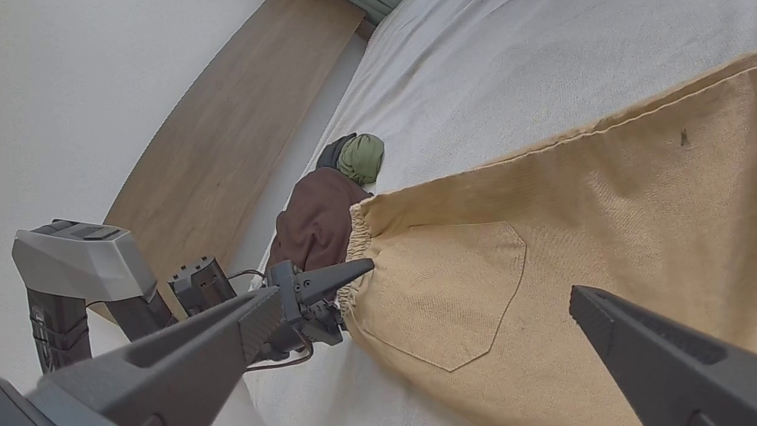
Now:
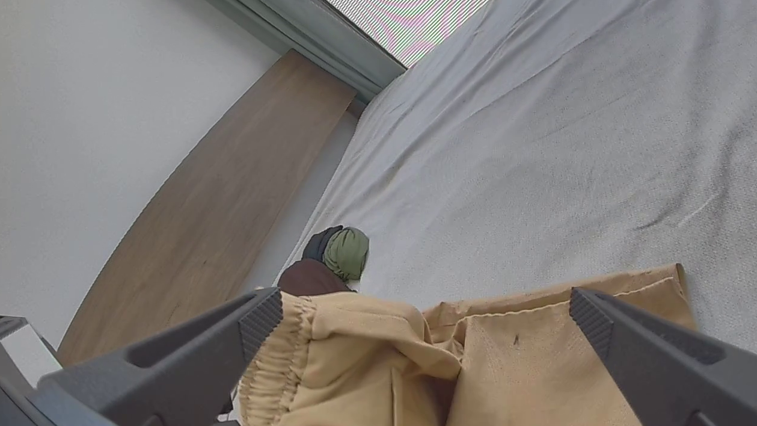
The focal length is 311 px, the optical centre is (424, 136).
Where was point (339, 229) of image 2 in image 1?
[353, 136]
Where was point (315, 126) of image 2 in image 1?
[325, 47]
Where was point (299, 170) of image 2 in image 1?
[309, 91]
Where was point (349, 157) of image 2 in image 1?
[360, 75]
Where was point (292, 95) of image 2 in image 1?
[300, 17]
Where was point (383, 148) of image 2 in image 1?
[396, 59]
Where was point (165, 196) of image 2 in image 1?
[175, 121]
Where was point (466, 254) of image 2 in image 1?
[491, 136]
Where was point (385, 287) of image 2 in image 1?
[404, 181]
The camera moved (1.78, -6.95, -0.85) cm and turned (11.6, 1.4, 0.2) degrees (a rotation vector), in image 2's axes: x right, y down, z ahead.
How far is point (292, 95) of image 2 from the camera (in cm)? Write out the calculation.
In image 1: (300, 17)
Lens distortion: too large to triangulate
Estimated depth ≈ 128.6 cm
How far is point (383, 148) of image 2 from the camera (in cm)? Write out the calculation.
In image 1: (396, 59)
Lens distortion: small
With the camera's turn undone = (396, 59) rotated by (-11.6, -1.4, -0.2) degrees = (389, 123)
Shift in y = 123 - 148 = -25 px
Pixels from centre = 123 - 136 = -13 px
Depth = (focal length * move down - pixels from centre * move ahead) / shift = (311 * (-6.95) - (-13) * (-0.85)) / (-25) = (-2161.45 - 11.05) / (-25) = -2172.5 / (-25) = 86.9 cm
